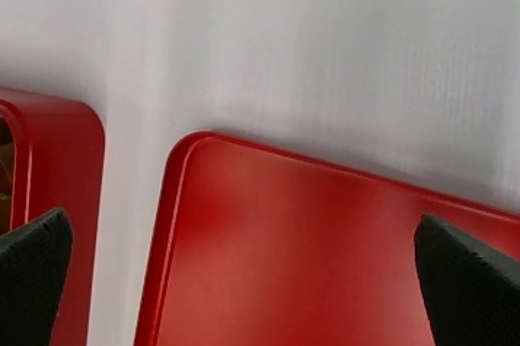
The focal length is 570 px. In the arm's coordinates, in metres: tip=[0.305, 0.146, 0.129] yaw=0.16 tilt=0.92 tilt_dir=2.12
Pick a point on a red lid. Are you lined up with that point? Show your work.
Red lid: at (366, 319)
Going straight down, the gripper lands at: (358, 188)
Gap right in the image ≈ 0.005 m
Gap up in the image ≈ -0.059 m
Image right, in the arm's axes = (cos(yaw), sin(yaw)) = (cos(0.16), sin(0.16)) = (0.987, 0.159)
Image up, in the arm's axes = (-sin(yaw), cos(yaw)) = (-0.159, 0.987)
Move = gap right × image right + gap up × image up = 0.005 × (0.987, 0.159) + (-0.059) × (-0.159, 0.987) = (0.014, -0.057) m
New position = tip + move = (0.305, 0.146) + (0.014, -0.057) = (0.319, 0.089) m
Length of the move = √(0.014² + (-0.057)²) = 0.059 m
Lined up (within 0.02 m)? 0.059 ≥ 0.02, so no
